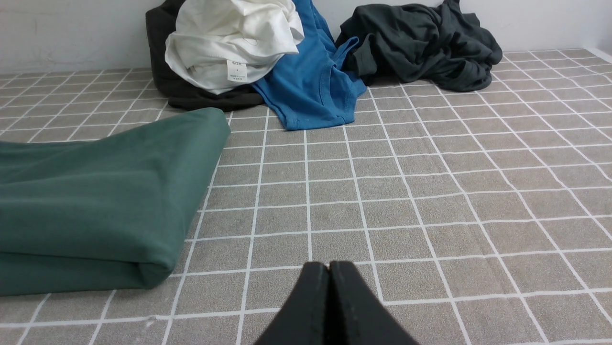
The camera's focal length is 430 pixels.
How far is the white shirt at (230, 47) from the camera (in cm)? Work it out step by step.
Actual size ~ 17.6 cm
Opposite edges: (166, 47), (296, 47)
Size in pixels = 296 - 166 = 130 px
Depth = focal length * actual size / size in pixels = 430 * 17.6 / 130 = 58.2 cm
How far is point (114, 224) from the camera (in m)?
0.30
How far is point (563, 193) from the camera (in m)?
0.40
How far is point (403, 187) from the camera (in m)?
0.42
